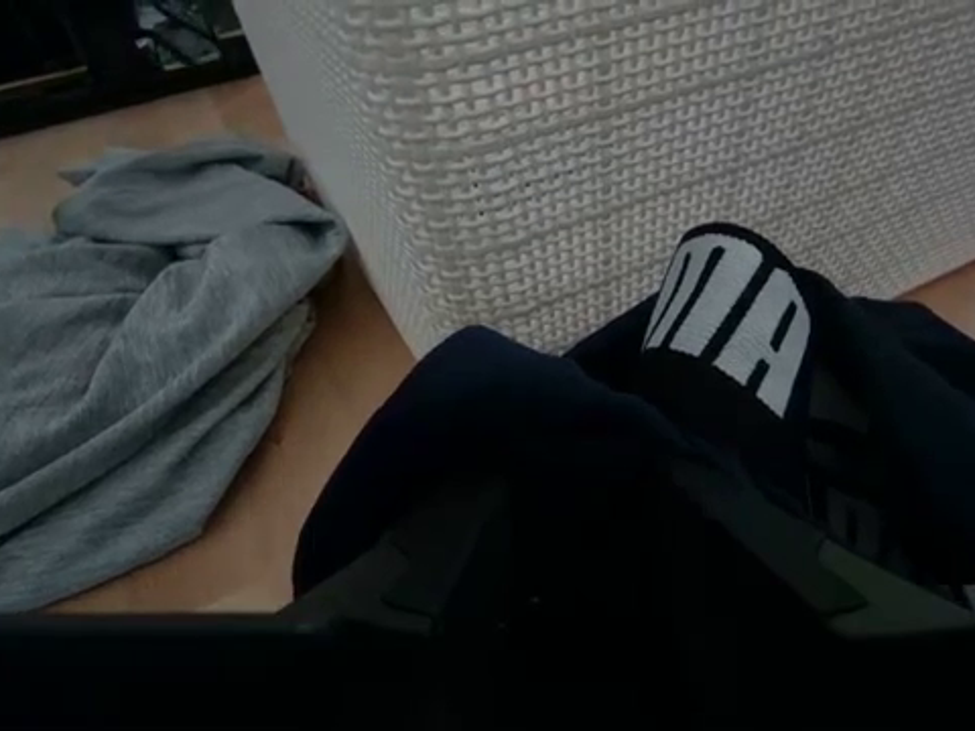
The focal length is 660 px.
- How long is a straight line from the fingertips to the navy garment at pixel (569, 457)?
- 0.6 inches.
